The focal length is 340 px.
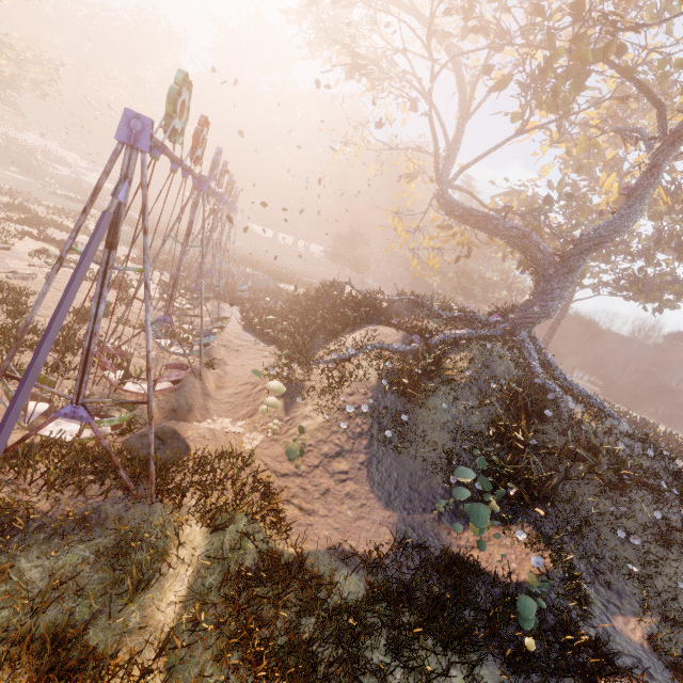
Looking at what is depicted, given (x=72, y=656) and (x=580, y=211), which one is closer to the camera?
(x=72, y=656)

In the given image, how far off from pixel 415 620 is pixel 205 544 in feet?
13.8

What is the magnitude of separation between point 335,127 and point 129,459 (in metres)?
80.5

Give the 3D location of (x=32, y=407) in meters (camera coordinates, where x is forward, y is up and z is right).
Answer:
(7.15, -1.37, -6.47)

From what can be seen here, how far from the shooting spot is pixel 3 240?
17891 mm

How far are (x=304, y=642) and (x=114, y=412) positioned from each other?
688 centimetres

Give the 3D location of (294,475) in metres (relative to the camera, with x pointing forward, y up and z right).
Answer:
(9.46, -3.71, -1.32)

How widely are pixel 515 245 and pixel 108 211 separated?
17974mm

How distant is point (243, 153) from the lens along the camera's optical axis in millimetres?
64438

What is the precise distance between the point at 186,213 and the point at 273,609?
240 feet

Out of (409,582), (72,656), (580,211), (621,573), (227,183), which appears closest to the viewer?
(72,656)

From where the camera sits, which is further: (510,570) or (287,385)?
(287,385)

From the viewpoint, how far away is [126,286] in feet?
56.6

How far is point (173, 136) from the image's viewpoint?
242 inches

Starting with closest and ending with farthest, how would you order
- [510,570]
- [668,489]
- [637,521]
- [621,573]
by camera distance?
[510,570], [621,573], [637,521], [668,489]

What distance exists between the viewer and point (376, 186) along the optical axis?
62531mm

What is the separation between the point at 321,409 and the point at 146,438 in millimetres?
5174

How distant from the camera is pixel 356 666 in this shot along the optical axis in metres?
5.42

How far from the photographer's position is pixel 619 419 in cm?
1377

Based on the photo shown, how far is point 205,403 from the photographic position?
37.7 ft

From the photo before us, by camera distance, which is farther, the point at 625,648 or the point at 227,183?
the point at 227,183

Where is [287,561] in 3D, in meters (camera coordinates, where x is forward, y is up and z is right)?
(7.02, -4.53, -1.11)

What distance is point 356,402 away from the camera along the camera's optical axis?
1169 centimetres
